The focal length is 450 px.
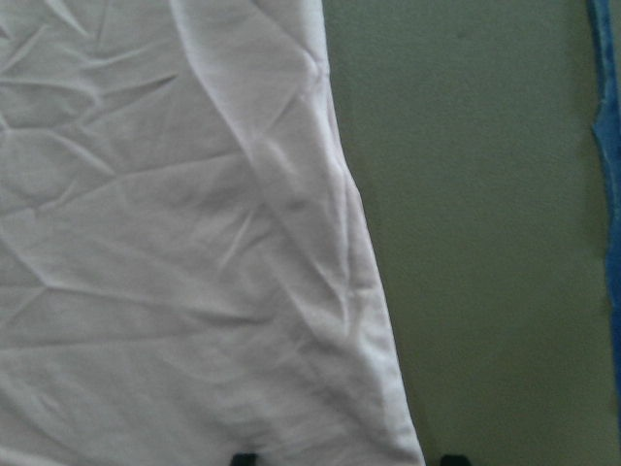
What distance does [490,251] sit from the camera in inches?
5.64

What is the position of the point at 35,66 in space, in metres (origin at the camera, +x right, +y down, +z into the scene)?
(-0.088, -0.053, 0.142)

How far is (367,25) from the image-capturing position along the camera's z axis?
0.467 ft

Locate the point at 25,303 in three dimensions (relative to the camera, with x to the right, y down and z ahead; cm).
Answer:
(-9.1, 2.3, 14.2)

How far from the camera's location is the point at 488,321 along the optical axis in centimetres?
14.3

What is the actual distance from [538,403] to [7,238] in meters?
0.178

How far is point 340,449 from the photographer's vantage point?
0.468 ft

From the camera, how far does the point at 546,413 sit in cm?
14.4

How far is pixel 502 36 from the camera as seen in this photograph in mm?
143

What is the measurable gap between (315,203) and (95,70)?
0.268ft

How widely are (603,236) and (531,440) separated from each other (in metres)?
0.070

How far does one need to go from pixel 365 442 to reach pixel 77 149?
131 millimetres

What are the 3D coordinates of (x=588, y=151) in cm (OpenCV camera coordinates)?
(8.9, -2.6, 14.3)

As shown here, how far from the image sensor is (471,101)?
0.143 meters

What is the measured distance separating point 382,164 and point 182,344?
0.085 meters

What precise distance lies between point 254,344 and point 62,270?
0.065 metres

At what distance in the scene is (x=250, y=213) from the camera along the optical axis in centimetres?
14.2

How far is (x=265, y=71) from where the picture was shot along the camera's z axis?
0.142 meters
